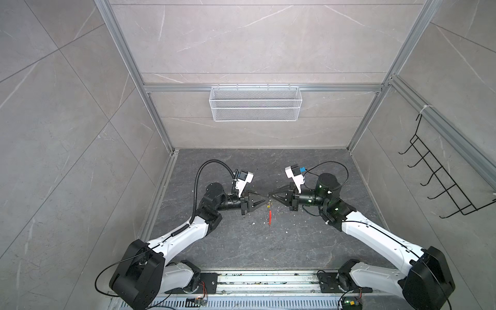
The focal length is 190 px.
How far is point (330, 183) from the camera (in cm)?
57.3
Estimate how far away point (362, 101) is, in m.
1.010
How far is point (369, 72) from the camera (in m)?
0.900
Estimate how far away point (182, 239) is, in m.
0.505
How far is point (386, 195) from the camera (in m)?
0.963
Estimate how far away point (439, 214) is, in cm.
69.4
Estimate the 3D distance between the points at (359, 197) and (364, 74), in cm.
61.9
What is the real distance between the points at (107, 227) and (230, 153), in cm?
70.7
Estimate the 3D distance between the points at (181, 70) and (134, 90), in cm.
24.6
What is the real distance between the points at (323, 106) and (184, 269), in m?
0.991
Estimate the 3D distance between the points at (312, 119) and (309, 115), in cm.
4.1
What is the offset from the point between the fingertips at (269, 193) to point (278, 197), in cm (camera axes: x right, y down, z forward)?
3.3, 1.2, -0.2
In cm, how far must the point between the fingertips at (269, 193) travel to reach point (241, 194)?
10.0
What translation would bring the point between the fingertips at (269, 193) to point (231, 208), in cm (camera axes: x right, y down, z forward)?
-13.3, 5.0, -1.4
